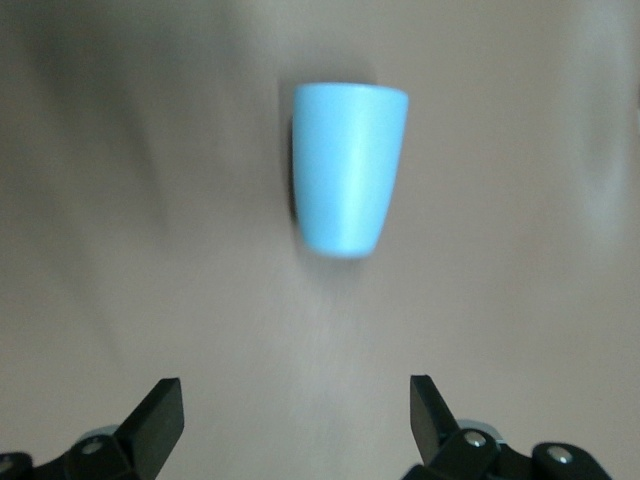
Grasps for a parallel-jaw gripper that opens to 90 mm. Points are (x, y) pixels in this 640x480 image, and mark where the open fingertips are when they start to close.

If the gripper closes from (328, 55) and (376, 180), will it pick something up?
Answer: No

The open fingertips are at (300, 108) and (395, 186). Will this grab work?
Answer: No

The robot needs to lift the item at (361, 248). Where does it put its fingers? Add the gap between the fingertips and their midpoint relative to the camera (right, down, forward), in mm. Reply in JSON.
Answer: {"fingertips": [[281, 172], [406, 180]], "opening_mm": 89, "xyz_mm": [16, -45, 270]}

